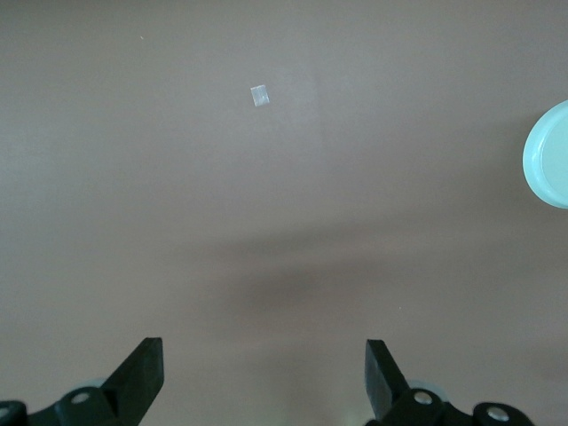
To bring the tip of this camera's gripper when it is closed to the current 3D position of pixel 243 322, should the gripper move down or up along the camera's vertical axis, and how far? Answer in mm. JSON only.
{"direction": "down", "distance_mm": 132}

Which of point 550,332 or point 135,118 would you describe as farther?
point 550,332

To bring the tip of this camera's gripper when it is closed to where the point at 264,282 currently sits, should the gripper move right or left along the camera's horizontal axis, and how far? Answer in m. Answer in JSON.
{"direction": "left", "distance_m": 0.030}

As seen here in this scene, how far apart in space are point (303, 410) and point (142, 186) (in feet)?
1.695

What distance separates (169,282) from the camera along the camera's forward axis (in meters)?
0.622

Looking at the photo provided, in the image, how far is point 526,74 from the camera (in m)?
0.537

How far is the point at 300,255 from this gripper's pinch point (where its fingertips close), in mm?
441

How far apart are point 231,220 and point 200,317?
193 mm

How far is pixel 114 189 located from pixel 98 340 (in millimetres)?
294

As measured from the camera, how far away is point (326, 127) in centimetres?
56.3

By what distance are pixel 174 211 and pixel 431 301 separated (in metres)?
0.482

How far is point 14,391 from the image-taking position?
678mm

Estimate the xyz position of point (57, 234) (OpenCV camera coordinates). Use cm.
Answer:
(-41.2, 3.2, 61.3)

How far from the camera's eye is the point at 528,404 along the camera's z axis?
0.642 meters

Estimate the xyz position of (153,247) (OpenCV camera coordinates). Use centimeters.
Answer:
(-23.6, 5.4, 61.1)

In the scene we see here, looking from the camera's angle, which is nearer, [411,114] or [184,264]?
[411,114]

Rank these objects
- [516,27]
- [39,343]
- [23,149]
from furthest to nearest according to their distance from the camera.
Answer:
1. [39,343]
2. [23,149]
3. [516,27]

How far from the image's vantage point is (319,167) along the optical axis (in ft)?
1.886

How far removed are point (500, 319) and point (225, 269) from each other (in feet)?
1.649

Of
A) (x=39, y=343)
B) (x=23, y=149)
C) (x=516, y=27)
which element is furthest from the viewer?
(x=39, y=343)

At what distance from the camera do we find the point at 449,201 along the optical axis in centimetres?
57.8

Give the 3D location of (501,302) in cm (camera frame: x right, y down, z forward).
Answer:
(38.3, 15.2, 60.8)

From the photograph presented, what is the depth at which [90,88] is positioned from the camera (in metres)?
0.563

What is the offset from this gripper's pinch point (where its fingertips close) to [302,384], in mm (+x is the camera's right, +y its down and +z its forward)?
(40, 258, 488)

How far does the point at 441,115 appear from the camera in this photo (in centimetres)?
55.3

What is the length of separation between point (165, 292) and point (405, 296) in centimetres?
43.3

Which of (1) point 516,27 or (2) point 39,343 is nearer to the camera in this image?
(1) point 516,27
